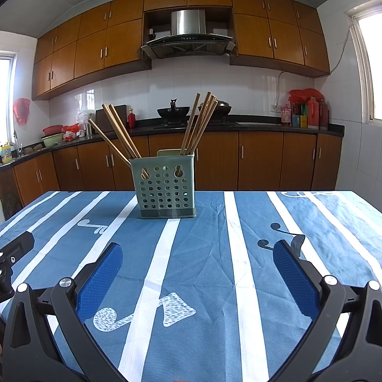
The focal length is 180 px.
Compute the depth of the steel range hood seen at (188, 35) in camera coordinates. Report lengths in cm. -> ~114 centimetres
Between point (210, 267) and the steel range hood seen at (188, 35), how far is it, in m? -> ~1.70 metres
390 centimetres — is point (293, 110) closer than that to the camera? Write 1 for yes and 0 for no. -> 1
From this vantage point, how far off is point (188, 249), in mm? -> ~298 millimetres
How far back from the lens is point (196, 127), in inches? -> ~12 inches
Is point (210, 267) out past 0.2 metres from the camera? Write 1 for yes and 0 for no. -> 1
